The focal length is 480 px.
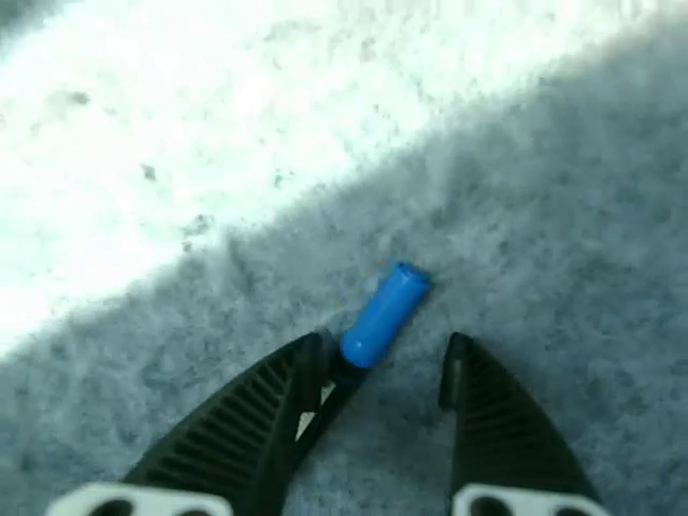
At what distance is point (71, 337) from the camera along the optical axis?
12.6 centimetres

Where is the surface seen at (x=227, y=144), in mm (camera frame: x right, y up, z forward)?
(-28, 25, 106)

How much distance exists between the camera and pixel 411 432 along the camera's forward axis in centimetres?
13.3

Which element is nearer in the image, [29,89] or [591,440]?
[29,89]

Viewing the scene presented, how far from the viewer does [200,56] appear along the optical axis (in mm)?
100

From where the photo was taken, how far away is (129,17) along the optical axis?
0.098 metres

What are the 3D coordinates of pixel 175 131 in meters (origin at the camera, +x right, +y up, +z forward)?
(-0.039, 0.028, 0.105)

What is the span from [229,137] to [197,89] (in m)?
0.011

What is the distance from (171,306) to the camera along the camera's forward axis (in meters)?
0.121

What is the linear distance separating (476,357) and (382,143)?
0.054 meters

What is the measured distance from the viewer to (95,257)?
0.117 metres

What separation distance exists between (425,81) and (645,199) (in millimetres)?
55

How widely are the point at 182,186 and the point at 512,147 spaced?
73 millimetres

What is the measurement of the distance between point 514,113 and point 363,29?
0.115 ft

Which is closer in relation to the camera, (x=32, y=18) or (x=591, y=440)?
(x=32, y=18)

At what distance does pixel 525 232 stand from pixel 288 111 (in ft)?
0.194

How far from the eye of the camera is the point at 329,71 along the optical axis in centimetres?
10.0

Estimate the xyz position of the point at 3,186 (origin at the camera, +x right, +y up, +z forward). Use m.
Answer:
(-0.081, 0.017, 0.112)

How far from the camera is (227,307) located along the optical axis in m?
0.121

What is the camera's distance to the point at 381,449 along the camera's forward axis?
0.136 metres

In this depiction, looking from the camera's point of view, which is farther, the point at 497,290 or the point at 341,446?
the point at 341,446
